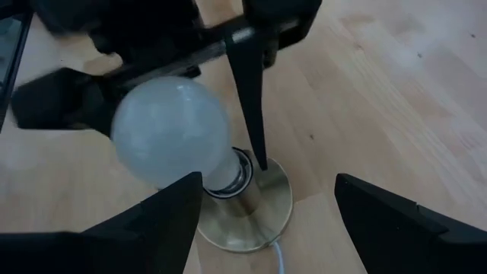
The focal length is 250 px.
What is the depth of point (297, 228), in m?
0.223
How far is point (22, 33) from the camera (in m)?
0.457
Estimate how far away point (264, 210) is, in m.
0.231
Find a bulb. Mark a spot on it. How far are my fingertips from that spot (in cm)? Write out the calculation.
Where the fingertips would meet: pixel (270, 180), depth ≈ 10.9 cm
Bulb: pixel (171, 130), depth ≈ 10.9 cm
Ahead = object depth - fingertip depth = 10.9 - 10.9 = 0.0 cm
Right of the fingertips ≈ -4.3 cm
Down from the fingertips ≈ -2.2 cm
Distance = sqrt(ahead^2 + right^2 + down^2) = sqrt(0.0^2 + (-4.3)^2 + (-2.2)^2) = 4.8 cm
